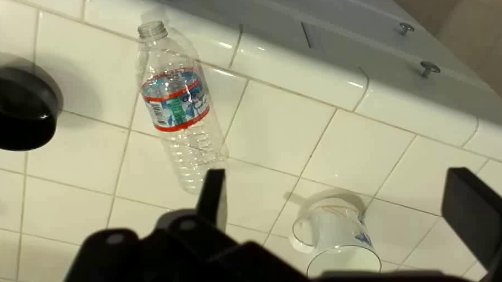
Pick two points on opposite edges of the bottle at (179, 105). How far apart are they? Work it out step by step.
Real span ≈ 6.4 cm
Edge pixels: (150, 115), (209, 96)
Apparent span = √((209 - 150)² + (115 - 96)²) = 62 px
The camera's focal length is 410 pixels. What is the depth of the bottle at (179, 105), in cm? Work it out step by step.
Depth = focal length · real span / apparent span = 410 · 6.4 / 62 = 42.3 cm
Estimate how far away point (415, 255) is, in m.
0.639
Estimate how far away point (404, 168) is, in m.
0.542
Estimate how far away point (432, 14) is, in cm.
140.2
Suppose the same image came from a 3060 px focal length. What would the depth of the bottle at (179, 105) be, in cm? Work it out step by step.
Depth = focal length · real span / apparent span = 3060 · 6.4 / 62 = 315.9 cm
